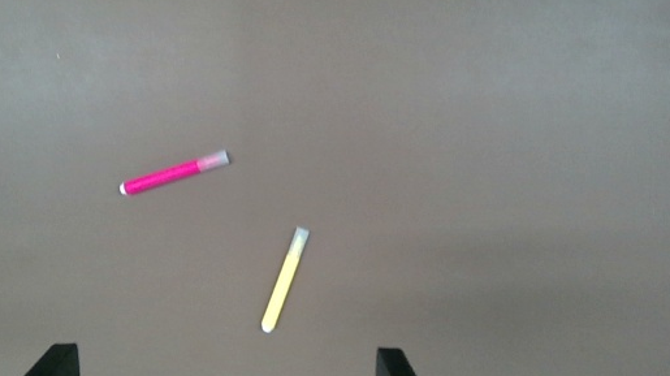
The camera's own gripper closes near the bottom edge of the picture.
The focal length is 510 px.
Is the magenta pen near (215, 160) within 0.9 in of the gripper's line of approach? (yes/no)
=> no
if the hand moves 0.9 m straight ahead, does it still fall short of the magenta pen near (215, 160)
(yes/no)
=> no
